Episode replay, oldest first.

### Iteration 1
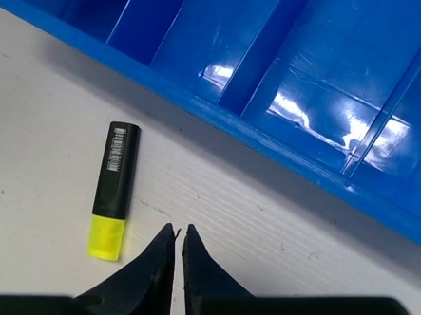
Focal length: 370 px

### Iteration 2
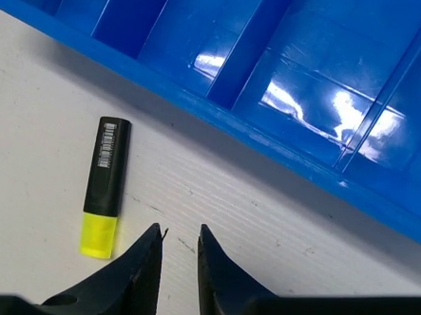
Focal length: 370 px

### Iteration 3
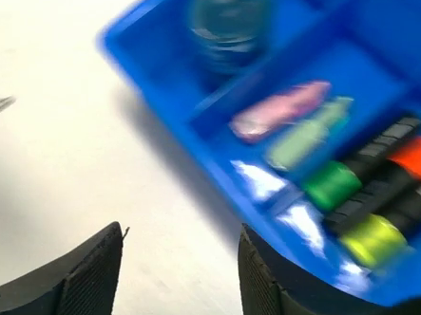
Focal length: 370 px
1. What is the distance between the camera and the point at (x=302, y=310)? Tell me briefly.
That's 6.5 cm.
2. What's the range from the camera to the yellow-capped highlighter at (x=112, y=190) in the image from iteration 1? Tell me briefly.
I'd say 27.3 cm.
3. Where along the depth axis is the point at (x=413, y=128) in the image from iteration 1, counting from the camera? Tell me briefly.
That's 24.2 cm.
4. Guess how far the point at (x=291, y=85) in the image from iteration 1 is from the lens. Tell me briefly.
I'd estimate 26.2 cm.
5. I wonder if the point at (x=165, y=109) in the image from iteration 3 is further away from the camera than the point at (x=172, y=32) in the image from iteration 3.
No
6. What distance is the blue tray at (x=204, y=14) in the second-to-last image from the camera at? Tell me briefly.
It's 27.0 cm away.
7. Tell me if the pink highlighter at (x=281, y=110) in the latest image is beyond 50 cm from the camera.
No
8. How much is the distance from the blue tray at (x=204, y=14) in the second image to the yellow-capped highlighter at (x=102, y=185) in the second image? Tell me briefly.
Roughly 14.2 cm in a straight line.
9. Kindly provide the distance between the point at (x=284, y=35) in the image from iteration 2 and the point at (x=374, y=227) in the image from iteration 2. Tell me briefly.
13.9 cm or so.
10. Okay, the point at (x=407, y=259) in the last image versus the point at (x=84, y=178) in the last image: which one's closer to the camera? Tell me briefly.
The closer one is the point at (x=407, y=259) in the last image.
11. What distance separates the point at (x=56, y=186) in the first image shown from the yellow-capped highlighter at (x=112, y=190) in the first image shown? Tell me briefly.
Somewhere around 6.0 cm.
